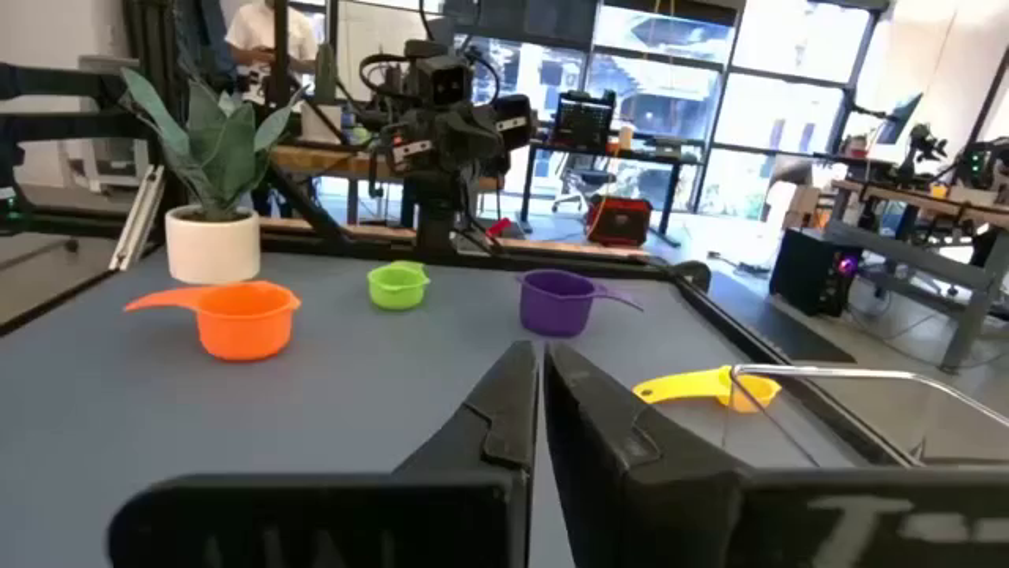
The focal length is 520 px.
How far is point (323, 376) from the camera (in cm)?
42.0
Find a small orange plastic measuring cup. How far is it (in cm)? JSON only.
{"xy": [229, 322], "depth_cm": 41.3}
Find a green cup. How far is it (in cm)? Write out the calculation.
Pixel: (398, 281)
Opposite edges: (369, 289), (430, 282)
Size in the image = √((430 − 369)² + (289 − 282)²) = 61 px
Real size ≈ 6.7 cm
Distance from the camera = focal length × real size / size in the image = 520 × 6.7 / 61 = 57.1 cm
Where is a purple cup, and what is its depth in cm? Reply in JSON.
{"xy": [552, 302], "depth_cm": 55.0}
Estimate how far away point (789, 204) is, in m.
4.43
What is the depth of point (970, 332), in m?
2.65
